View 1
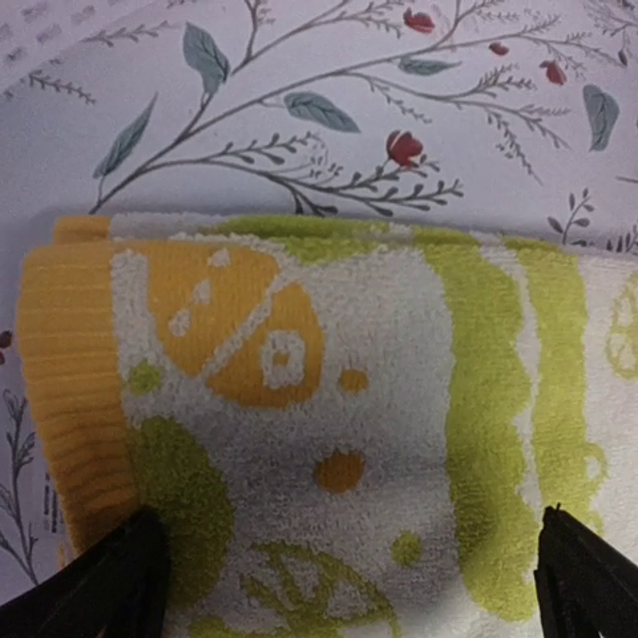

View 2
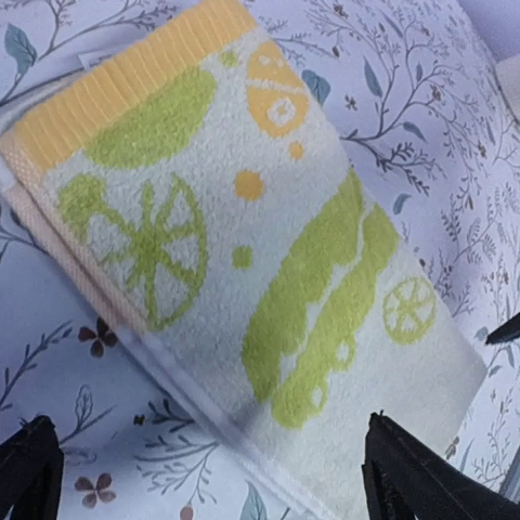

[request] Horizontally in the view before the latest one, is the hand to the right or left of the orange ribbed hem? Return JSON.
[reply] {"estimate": "right"}
